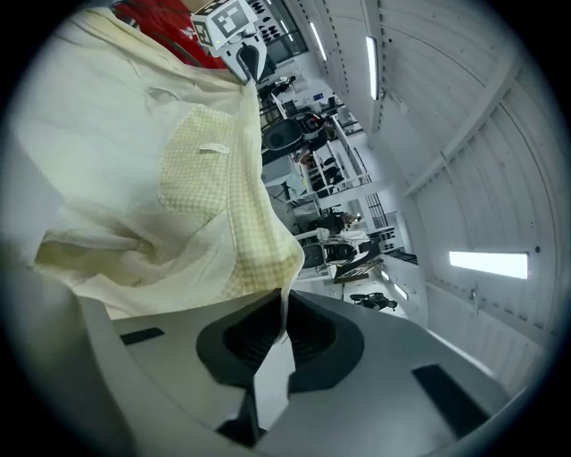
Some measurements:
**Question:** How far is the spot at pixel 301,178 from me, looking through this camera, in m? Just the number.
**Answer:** 2.13

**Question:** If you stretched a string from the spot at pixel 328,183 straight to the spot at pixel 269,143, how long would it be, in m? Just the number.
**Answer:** 1.78

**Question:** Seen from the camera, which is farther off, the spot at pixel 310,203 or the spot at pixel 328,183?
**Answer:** spot at pixel 310,203

